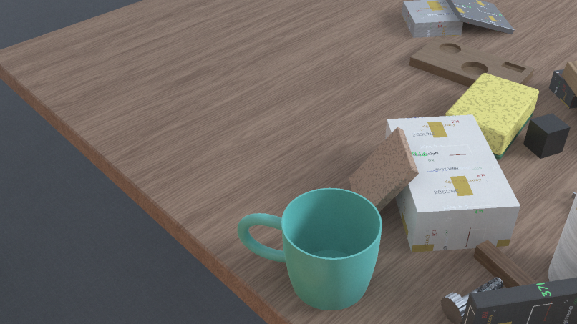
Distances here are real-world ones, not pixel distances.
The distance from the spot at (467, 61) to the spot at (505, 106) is 14 cm.
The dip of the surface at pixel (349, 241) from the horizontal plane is 81°.
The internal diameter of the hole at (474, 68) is 3 cm.
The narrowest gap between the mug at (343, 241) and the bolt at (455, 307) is 6 cm.
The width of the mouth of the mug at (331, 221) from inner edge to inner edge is 8 cm.
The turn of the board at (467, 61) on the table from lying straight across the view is 39°.
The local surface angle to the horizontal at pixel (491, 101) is 0°.
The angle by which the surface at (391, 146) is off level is 54°.
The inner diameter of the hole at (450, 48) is 3 cm.
